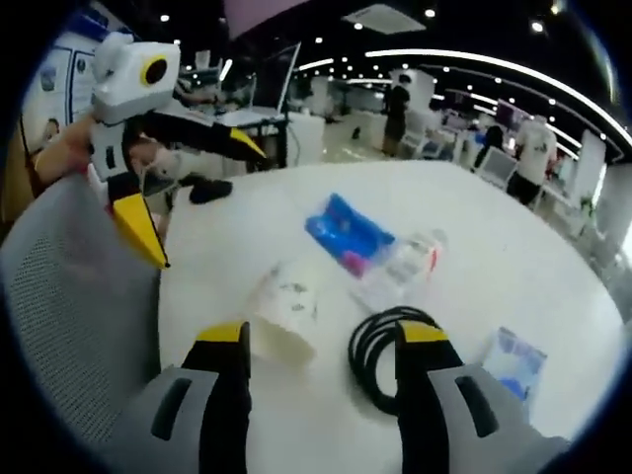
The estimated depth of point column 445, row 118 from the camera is 2.517 meters.
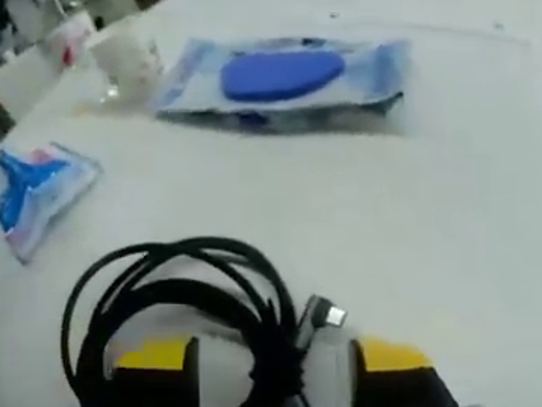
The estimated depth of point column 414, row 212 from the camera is 0.150 meters.
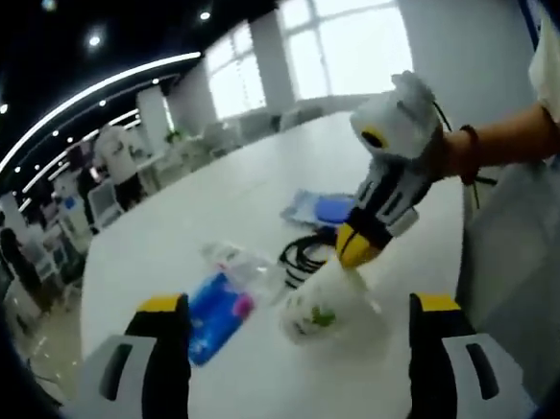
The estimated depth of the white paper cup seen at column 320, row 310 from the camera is 0.149 meters.
